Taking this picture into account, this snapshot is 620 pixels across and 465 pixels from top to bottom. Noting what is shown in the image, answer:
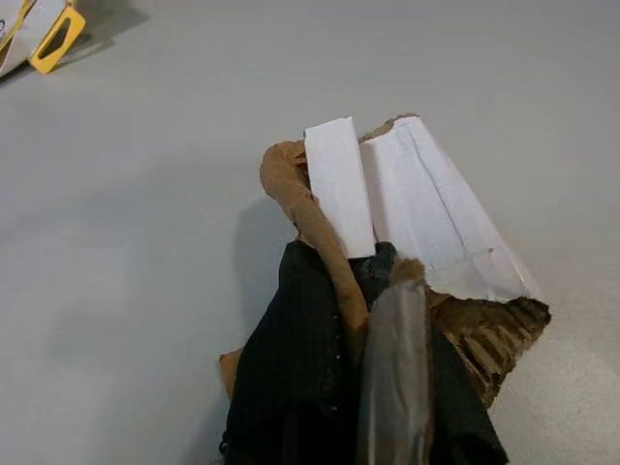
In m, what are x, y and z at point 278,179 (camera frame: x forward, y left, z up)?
(0.116, 0.010, 0.015)

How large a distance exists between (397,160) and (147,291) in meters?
0.09

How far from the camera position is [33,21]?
0.794 ft

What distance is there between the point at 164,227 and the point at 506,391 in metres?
0.12

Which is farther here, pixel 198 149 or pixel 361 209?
pixel 198 149

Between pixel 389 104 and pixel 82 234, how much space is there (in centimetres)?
13.8

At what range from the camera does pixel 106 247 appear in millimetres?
140

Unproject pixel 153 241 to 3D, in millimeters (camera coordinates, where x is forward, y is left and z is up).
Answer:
(139, 57, -4)

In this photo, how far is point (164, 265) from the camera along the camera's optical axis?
131 mm

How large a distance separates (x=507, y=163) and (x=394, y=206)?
56mm

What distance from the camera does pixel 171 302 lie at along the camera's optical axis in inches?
4.74

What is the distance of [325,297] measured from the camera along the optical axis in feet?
0.23

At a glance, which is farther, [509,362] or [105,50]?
[105,50]

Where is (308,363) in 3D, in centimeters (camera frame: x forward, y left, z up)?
(6.0, 0.1, -2.0)

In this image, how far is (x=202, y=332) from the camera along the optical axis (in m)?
0.11

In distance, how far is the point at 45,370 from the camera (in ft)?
0.36

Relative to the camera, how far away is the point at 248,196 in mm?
148

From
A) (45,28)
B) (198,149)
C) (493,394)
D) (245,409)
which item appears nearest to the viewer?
(245,409)

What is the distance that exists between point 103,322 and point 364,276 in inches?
3.27

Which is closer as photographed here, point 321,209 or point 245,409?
point 245,409

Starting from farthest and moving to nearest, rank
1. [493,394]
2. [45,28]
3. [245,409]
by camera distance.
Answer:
[45,28] → [493,394] → [245,409]

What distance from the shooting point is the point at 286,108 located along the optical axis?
0.19 m
